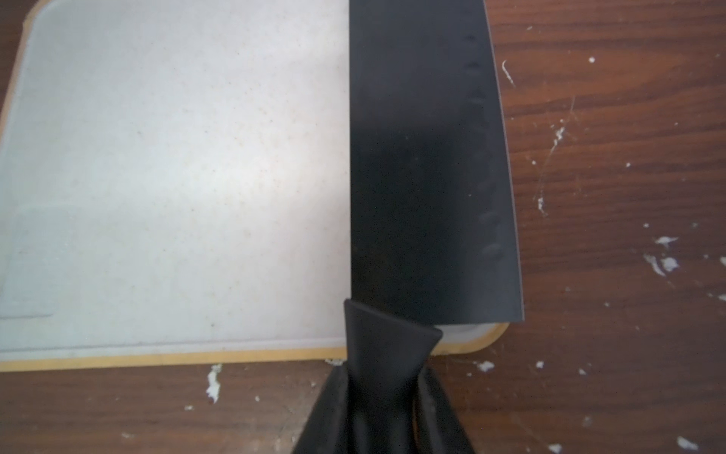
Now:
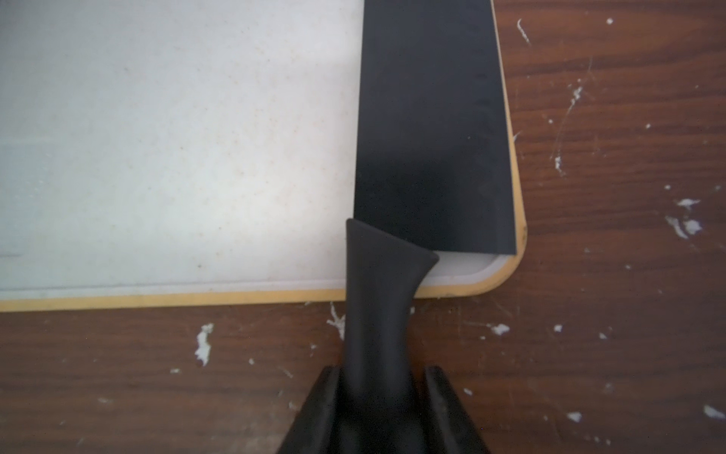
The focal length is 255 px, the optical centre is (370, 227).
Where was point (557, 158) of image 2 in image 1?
[540, 199]
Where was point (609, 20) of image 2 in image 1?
[591, 59]
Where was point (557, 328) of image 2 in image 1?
[539, 364]
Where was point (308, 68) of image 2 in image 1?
[303, 117]
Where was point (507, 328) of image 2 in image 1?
[492, 365]
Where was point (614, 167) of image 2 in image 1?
[595, 206]
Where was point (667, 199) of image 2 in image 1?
[646, 238]
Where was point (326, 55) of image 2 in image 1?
[321, 104]
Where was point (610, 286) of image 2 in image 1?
[589, 323]
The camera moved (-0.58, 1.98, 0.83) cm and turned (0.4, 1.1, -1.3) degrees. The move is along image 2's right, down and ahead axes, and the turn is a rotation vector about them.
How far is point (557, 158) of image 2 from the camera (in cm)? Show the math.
In image 1: (540, 199)
Lens distortion: small
Without the rotation = (540, 199) rotated by (-0.4, -1.1, 1.3) degrees = (533, 205)
Parallax in y = 205 - 158 = 47 px
Pixels from centre = 205 - 227 = -22 px
Depth = (focal length * move down - pixels from centre * move ahead) / parallax = (255 * 1.98 - (-22) * 0.83) / 47 = (504.9 - (-18.26)) / 47 = 523.16 / 47 = 11.1 cm
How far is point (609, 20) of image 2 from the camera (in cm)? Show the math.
In image 1: (591, 59)
Lens distortion: small, but non-square pixels can throw off triangulation
Depth by eye ~ 13.4 cm
